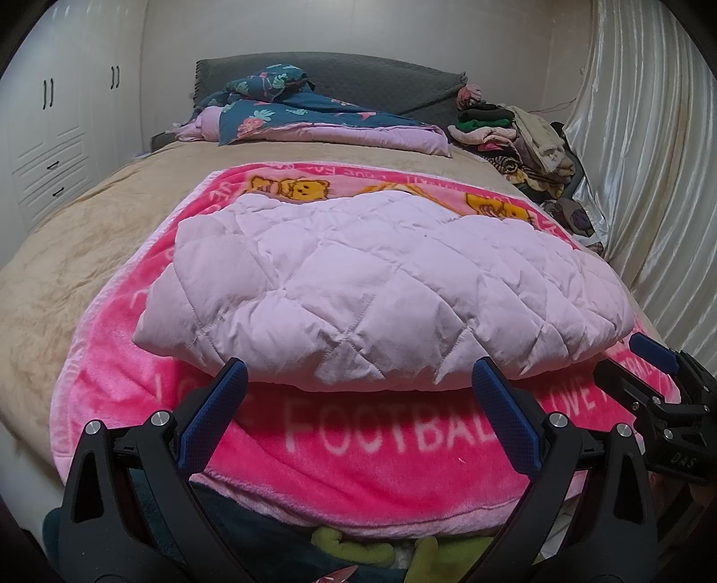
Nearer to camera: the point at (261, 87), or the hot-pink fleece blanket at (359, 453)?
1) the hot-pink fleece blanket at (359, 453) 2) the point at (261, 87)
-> 1) the hot-pink fleece blanket at (359, 453)
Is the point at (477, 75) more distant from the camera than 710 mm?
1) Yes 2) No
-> 1) Yes
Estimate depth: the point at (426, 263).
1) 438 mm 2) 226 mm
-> 2) 226 mm
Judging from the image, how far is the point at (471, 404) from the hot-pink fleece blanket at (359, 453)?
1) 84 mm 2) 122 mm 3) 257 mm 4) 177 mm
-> 2) 122 mm
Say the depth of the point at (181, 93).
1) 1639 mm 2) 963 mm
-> 1) 1639 mm
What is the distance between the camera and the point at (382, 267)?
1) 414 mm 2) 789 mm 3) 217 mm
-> 3) 217 mm
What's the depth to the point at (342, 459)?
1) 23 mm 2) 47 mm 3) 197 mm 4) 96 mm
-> 3) 197 mm
